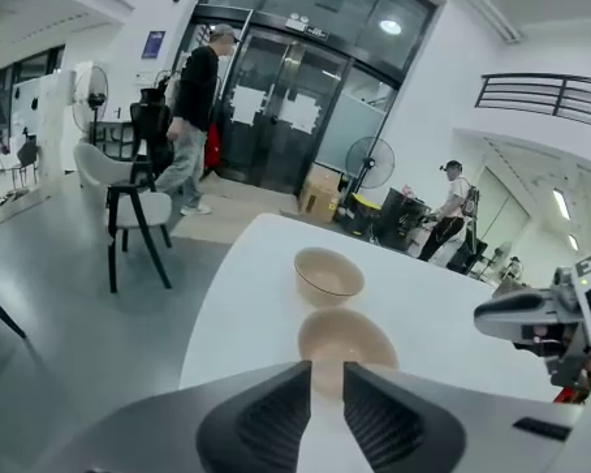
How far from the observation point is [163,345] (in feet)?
2.596

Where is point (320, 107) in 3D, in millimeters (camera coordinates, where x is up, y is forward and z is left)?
(2130, 3010, -351)

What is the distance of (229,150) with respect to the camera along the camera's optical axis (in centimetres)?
321.2

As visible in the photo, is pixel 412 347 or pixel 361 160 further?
pixel 361 160

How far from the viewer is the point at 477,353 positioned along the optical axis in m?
0.267

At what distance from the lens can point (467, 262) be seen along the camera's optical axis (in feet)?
11.535

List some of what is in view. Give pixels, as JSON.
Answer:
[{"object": "chair", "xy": [132, 215]}]

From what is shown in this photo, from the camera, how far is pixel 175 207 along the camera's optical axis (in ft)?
6.639

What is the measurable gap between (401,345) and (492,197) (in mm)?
5672

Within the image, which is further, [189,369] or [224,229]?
[224,229]

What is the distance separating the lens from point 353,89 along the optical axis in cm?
291.1

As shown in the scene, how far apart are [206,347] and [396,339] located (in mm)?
284

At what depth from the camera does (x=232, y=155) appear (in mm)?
3249

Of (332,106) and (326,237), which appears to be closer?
(326,237)

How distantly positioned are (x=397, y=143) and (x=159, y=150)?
10.975ft

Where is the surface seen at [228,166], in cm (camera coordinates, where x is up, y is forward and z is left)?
(120.1, 331.6, 114.3)

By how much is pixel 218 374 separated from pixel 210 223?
6.373 ft

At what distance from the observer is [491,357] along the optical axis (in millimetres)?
262
